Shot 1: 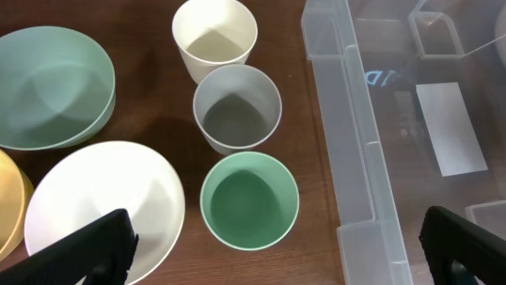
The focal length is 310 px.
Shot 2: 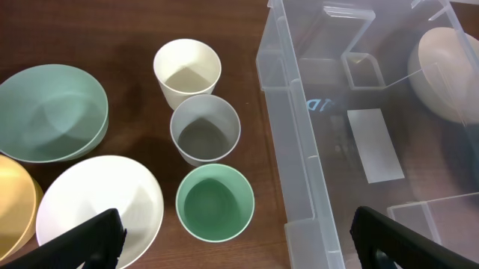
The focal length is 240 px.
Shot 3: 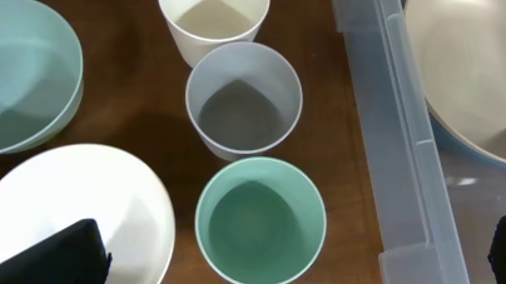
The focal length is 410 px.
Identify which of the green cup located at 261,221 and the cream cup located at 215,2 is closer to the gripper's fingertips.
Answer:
the green cup
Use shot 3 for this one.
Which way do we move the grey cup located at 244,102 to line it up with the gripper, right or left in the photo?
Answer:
right
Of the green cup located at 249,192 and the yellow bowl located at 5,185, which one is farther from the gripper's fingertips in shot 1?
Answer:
the yellow bowl
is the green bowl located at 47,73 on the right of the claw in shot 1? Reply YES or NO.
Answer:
NO
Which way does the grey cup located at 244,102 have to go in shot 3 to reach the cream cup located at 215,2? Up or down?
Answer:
up
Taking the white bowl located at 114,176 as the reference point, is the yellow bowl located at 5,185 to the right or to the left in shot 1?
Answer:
left
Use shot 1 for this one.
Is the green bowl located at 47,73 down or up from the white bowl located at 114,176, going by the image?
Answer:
up
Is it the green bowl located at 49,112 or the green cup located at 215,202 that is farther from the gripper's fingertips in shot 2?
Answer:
the green bowl
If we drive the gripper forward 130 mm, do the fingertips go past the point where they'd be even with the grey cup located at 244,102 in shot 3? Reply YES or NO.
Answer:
NO
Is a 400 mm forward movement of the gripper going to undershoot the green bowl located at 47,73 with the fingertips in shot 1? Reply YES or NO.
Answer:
NO
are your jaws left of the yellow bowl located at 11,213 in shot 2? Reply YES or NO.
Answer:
NO
